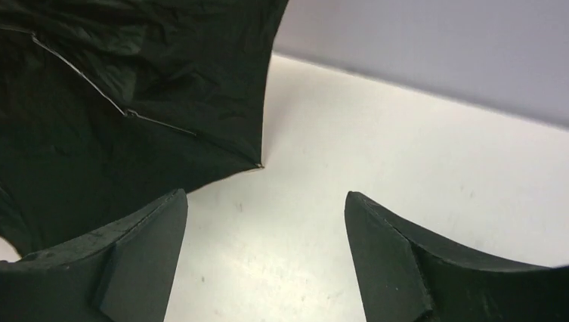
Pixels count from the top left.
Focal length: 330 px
(1) Along the viewing direction, how far away is the spot at <357, 110>? A rough figure will do.
Solution: 0.63 meters from the camera.
(2) From where the camera sits, does the spot at <245, 264> lie nearer than the spot at <121, 285>?
Solution: No
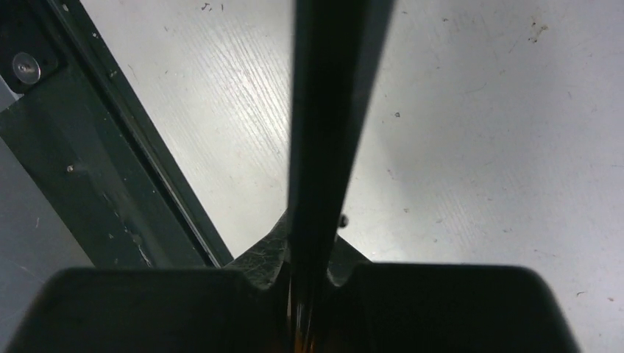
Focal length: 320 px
(3) Along the viewing direction, how far away is the spot at <509, 61>? A rough figure will do.
Solution: 0.27 meters from the camera.
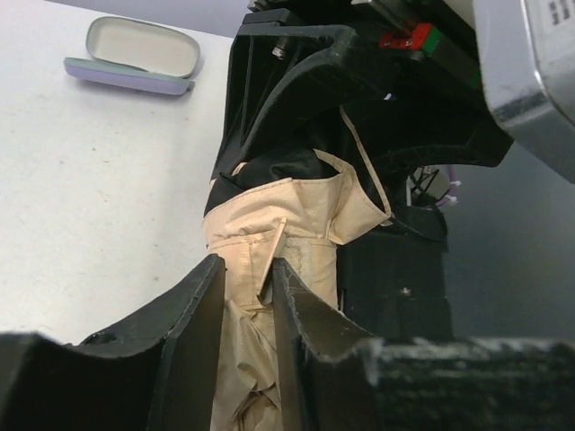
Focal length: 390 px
(4) Along the viewing direction, how far away is the spot at <322, 291>? A rough figure will do.
Solution: 0.16 meters from the camera.
